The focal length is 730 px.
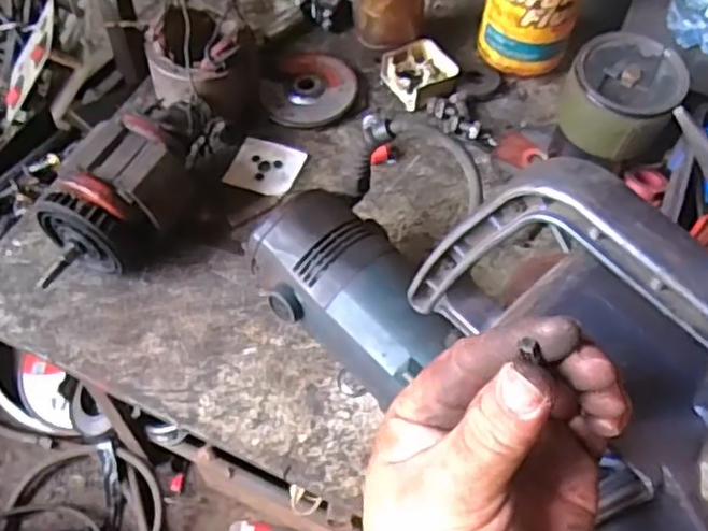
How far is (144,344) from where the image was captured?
1.795 feet

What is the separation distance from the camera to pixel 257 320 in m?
0.563

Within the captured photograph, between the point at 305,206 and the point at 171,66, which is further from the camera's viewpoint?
the point at 171,66

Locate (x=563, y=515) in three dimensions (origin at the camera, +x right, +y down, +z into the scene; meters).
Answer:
(0.079, 0.094, 0.275)

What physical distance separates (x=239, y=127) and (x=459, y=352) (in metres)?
0.459

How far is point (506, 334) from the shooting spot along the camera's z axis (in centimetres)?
23.7

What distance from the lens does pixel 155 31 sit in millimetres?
609

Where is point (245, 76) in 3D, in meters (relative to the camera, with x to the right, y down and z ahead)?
(-0.095, -0.166, 0.645)

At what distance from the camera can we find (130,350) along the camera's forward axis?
0.544 m

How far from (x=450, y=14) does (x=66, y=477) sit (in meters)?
0.632

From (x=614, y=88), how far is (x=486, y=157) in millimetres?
128

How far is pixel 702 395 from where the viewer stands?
32.9 centimetres

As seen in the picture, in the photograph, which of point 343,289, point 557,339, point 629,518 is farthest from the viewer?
point 343,289

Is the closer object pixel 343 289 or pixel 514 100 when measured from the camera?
pixel 343 289

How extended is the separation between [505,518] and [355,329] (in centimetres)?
23.5

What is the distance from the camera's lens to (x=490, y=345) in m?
0.245

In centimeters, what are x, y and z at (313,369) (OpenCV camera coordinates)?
(-3.0, 7.7, 54.5)

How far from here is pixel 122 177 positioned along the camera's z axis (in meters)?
0.532

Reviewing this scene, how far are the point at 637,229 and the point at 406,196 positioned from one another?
0.339 meters

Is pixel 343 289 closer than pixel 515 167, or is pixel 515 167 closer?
pixel 343 289

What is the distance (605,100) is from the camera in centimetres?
55.6

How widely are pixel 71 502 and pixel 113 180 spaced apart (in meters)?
0.410

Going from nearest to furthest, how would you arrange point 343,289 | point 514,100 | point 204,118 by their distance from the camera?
point 343,289 → point 204,118 → point 514,100
